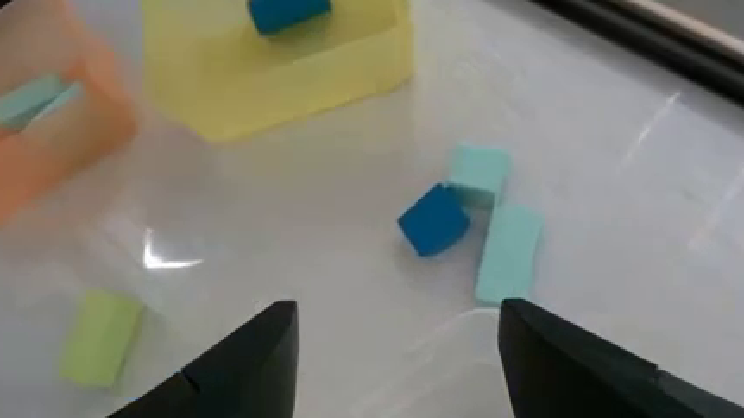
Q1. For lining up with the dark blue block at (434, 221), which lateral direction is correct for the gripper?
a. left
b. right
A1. b

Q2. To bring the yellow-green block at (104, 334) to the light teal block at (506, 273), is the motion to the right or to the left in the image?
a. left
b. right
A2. b

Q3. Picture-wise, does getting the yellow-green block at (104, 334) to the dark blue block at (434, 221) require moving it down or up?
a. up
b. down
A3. a

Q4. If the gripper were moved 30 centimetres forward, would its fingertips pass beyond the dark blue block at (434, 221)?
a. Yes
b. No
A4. a

